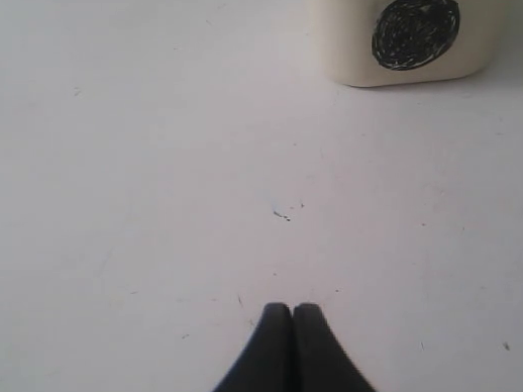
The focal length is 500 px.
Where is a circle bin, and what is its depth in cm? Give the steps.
Position in the image: (413, 32)
Endpoints: (315, 36), (498, 36)
Size in pixels = 498 − 315 = 183 px
Real size ≈ 14.4 cm
Depth = focal length × real size / size in pixels = 500 × 14.4 / 183 = 39.3 cm
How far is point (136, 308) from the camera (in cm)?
27.3
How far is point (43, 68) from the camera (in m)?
0.48
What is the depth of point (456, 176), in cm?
33.9
